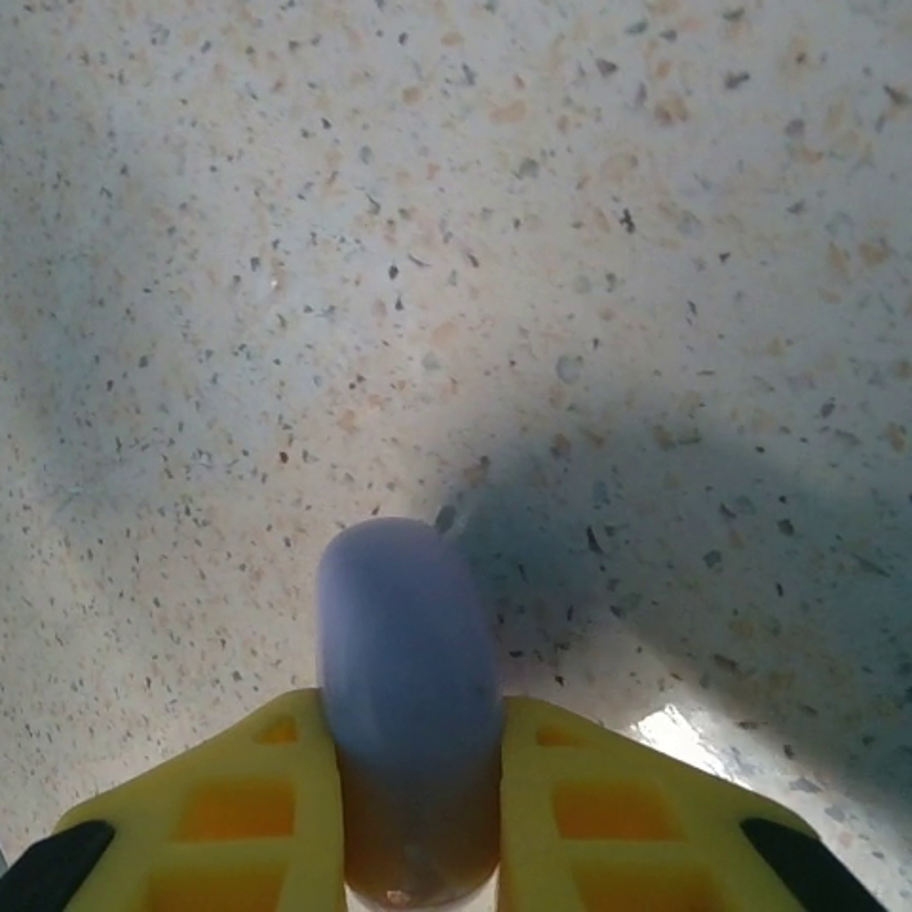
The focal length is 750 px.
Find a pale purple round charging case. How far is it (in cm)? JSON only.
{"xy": [407, 665], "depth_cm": 7.8}
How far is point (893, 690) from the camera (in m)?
0.083
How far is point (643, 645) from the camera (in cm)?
10.3
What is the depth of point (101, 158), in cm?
17.7
